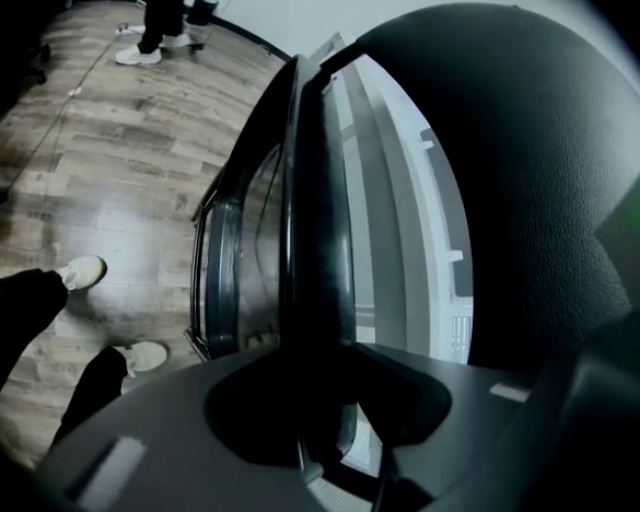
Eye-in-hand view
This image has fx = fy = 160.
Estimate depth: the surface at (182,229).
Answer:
Approx. 56.4 cm
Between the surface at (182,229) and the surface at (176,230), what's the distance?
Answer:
Approx. 2.3 cm
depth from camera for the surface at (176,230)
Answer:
Approx. 54.7 cm
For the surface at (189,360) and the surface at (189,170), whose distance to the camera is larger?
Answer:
The surface at (189,170)
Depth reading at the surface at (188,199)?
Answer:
Approx. 59.2 cm
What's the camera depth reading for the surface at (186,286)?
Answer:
Approx. 54.9 cm
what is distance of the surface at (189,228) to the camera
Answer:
Approx. 58.7 cm
